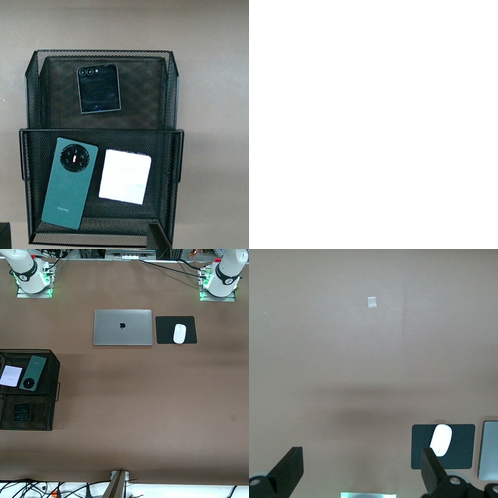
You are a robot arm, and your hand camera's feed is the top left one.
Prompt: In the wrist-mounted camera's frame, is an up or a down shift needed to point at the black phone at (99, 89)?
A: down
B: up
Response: B

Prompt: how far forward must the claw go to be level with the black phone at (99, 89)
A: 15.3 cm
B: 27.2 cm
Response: B

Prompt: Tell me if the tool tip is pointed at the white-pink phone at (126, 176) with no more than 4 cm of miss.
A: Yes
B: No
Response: B

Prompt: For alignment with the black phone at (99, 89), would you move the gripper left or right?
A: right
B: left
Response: A

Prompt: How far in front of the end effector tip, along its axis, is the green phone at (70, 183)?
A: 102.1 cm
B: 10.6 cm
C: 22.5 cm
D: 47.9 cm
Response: C

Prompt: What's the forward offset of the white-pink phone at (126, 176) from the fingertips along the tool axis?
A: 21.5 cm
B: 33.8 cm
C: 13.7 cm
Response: A

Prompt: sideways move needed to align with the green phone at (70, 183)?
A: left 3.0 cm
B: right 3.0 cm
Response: A

